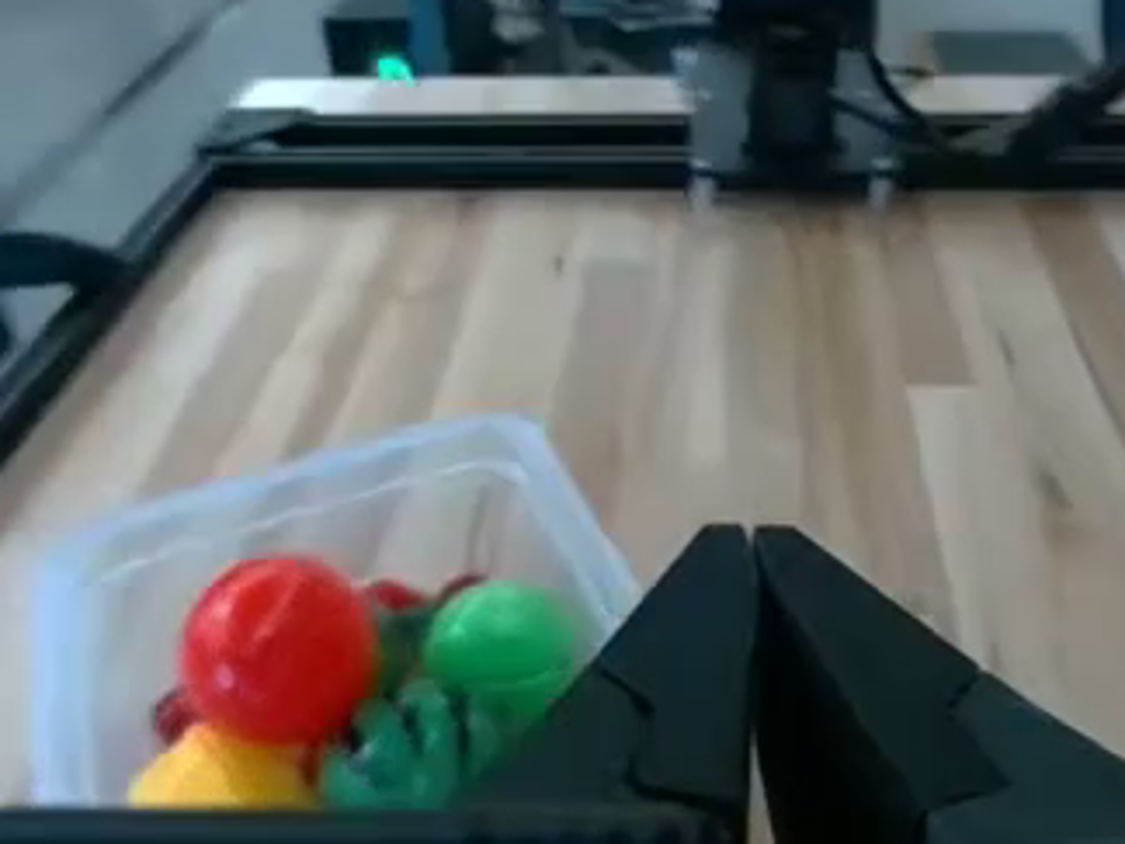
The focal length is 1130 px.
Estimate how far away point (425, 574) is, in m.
0.433
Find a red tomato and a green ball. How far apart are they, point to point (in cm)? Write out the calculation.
Red tomato: at (282, 637), depth ≈ 31.0 cm
Green ball: at (505, 637), depth ≈ 34.3 cm
Difference across the image ≈ 5.7 cm
Depth difference = 34.3 − 31.0 = 3.3 cm
Total distance = √(difference across the image² + depth difference²) = √(5.7² + 3.3²) = 6.6 cm
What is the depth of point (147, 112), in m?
2.868
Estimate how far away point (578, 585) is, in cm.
36.7
